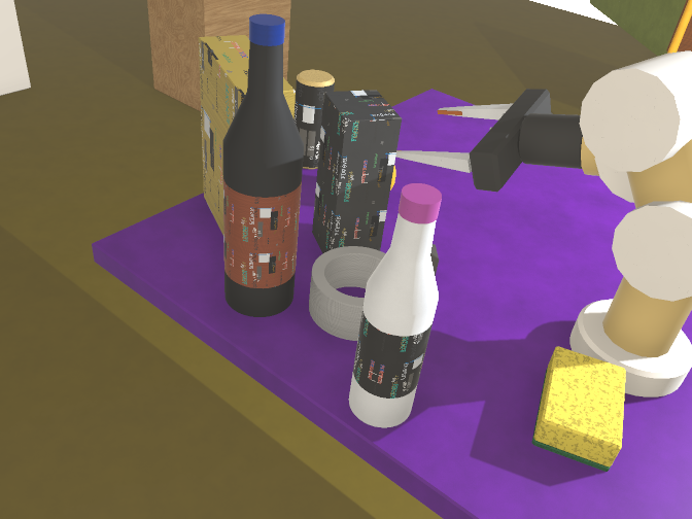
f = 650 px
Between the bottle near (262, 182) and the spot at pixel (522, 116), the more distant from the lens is the spot at pixel (522, 116).
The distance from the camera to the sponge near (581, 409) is 589 millimetres.
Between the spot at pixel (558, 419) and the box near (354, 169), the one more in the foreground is the spot at pixel (558, 419).
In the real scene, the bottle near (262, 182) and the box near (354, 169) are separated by 139 millimetres, point to point.
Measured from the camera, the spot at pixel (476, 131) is 1126 millimetres away.
